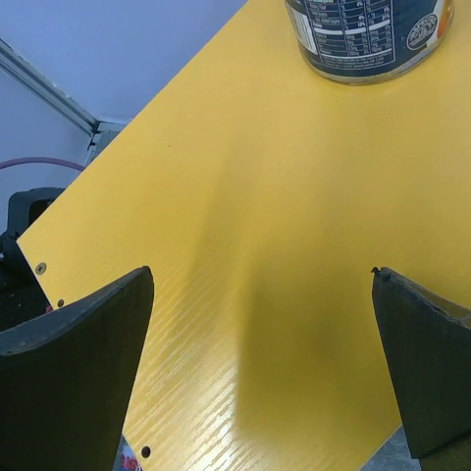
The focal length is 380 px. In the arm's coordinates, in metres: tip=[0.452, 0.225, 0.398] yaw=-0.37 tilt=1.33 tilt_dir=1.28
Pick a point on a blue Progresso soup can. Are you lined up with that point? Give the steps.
Blue Progresso soup can: pixel (356, 41)
Where the gripper would land, going straight down: (286, 301)
Error right in the image: about 0.049 m
Error up in the image: about 0.110 m
Image right, in the arm's axes = (cos(yaw), sin(yaw)) = (cos(-0.37), sin(-0.37)) = (0.932, -0.362)
Image up, in the arm's axes = (-sin(yaw), cos(yaw)) = (0.362, 0.932)
Move = error right * image right + error up * image up = 0.049 * (0.932, -0.362) + 0.110 * (0.362, 0.932) = (0.085, 0.085) m
Target = tip + move = (0.452, 0.225) + (0.085, 0.085) = (0.537, 0.310) m
Length of the move = sqrt(0.085^2 + 0.085^2) = 0.120 m
Lined up (within 0.02 m)? 0.120 >= 0.02, so no
